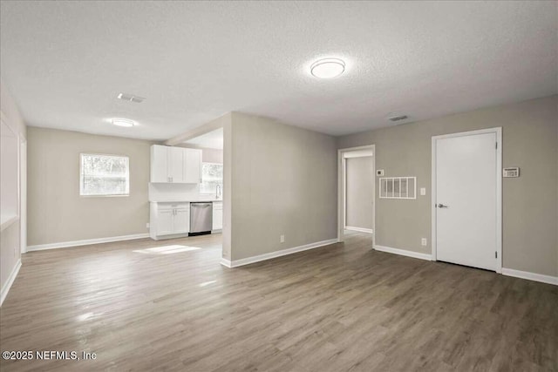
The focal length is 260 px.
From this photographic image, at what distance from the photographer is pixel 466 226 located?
4176 millimetres

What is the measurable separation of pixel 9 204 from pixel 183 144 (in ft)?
12.6

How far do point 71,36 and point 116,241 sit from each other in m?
5.14

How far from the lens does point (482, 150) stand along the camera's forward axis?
13.2 ft

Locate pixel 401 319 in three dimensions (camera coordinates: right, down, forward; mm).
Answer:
(1162, 1265, 2506)

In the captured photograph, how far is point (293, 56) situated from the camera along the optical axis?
2426 millimetres

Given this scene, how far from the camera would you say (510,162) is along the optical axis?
376 cm

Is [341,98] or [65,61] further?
[341,98]

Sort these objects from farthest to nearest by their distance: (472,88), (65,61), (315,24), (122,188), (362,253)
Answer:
(122,188), (362,253), (472,88), (65,61), (315,24)

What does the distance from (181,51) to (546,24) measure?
288cm

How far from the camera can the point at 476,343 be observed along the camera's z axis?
2123mm

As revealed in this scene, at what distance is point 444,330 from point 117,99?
4583 mm

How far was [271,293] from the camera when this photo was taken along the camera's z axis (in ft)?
10.3

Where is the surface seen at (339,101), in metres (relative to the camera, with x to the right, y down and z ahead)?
(0.84, -1.18, 3.68)

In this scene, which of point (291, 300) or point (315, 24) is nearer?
point (315, 24)

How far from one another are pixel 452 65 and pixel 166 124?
4.54 meters

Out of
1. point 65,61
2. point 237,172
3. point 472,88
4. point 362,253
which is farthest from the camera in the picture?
point 362,253

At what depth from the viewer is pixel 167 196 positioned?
6.92 metres

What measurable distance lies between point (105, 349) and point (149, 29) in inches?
97.6

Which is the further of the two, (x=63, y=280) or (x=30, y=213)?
(x=30, y=213)

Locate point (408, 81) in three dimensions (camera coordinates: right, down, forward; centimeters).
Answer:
(146, -118, 298)

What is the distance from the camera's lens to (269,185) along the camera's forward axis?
15.6ft

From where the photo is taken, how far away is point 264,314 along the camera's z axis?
259 cm
